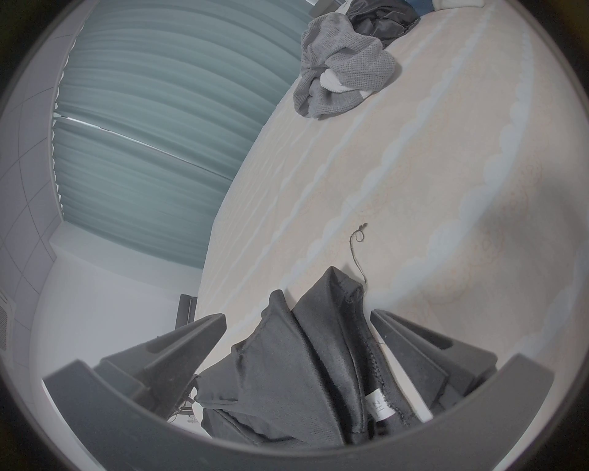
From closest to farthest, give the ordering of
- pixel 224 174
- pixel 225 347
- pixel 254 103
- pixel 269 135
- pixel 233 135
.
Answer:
1. pixel 225 347
2. pixel 269 135
3. pixel 254 103
4. pixel 233 135
5. pixel 224 174

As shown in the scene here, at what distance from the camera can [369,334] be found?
8.5cm

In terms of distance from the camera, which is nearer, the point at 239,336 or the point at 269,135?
the point at 239,336

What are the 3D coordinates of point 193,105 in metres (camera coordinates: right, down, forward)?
(-0.797, -1.021, 0.891)

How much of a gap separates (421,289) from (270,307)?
155 mm

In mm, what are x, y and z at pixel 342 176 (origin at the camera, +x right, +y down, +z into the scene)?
(50, -61, 155)

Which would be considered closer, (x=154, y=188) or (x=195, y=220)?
(x=154, y=188)

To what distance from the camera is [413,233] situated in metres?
0.086

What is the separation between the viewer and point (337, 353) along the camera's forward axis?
0.093 m

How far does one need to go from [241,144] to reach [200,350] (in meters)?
1.481

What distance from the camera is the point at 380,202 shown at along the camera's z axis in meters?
0.111

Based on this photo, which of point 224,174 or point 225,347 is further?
point 224,174

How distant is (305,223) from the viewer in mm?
185

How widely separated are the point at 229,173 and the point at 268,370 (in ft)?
5.068

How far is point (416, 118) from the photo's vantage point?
96 mm

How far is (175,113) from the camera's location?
883 mm

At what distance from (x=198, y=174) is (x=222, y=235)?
1.043m

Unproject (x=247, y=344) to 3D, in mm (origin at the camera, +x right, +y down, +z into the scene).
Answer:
(-68, 157, 198)

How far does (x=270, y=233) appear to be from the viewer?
254 mm

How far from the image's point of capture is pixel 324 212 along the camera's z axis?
162 mm

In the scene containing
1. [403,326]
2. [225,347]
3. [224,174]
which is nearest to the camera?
[403,326]

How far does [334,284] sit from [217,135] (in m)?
1.488

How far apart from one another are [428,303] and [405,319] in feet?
0.053
